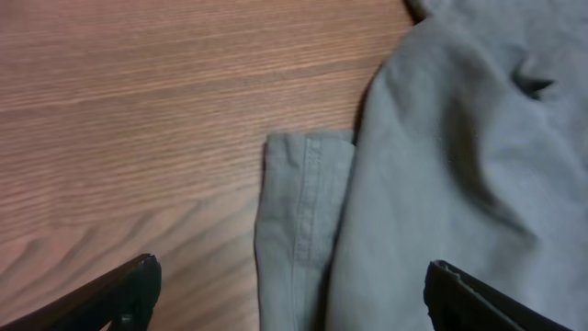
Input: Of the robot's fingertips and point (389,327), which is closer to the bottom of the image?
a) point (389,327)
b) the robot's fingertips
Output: a
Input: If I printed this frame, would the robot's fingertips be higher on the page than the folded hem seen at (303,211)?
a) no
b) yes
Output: a
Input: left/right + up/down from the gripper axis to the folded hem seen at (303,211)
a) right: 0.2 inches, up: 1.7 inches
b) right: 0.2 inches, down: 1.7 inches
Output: b
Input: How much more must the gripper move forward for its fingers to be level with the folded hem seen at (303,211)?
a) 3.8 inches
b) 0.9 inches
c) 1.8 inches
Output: a
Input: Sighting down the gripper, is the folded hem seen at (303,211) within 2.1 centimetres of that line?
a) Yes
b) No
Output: b
